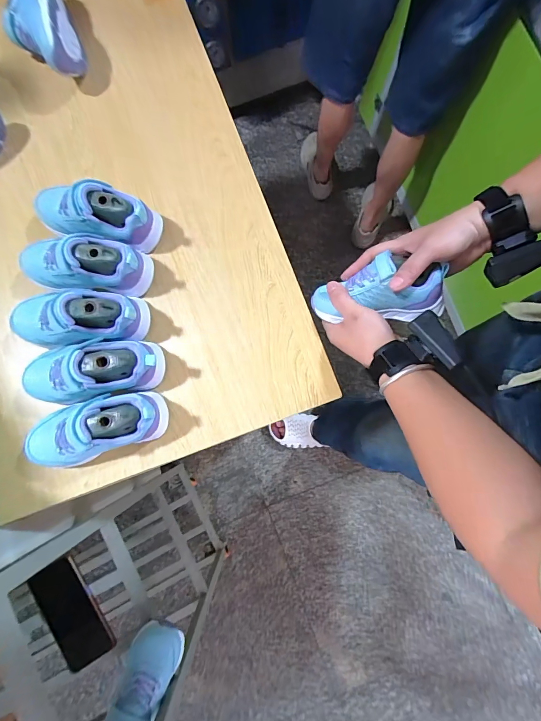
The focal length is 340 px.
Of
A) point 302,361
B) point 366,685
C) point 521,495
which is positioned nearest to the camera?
point 521,495

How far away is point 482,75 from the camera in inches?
30.47

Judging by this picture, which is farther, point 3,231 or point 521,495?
point 3,231

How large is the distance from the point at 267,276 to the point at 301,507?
91.9 centimetres

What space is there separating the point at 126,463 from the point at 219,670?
1053 millimetres

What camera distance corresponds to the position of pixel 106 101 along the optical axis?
0.493m

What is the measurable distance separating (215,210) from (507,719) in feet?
5.473

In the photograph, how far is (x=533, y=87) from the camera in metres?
0.827

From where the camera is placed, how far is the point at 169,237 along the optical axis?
471 millimetres

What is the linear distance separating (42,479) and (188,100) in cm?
55.5

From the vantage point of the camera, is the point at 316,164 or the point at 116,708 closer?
the point at 116,708

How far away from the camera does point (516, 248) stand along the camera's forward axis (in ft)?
1.240

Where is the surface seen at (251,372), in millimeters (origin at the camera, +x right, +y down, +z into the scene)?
(-26, 16, 449)

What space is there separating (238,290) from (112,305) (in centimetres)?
15.9

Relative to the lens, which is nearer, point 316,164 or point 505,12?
point 505,12

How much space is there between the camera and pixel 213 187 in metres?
0.488

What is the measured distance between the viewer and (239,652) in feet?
3.545

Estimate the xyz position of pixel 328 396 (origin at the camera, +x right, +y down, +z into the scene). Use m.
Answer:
(0.075, 0.047, 0.441)

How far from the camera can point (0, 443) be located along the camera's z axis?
1.436 ft

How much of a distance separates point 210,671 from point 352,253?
1.458 meters

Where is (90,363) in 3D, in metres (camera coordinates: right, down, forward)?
(-0.196, 0.003, 0.372)

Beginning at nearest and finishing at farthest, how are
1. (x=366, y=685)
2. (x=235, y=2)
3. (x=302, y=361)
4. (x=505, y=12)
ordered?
1. (x=302, y=361)
2. (x=505, y=12)
3. (x=235, y=2)
4. (x=366, y=685)

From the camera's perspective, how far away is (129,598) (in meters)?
0.545
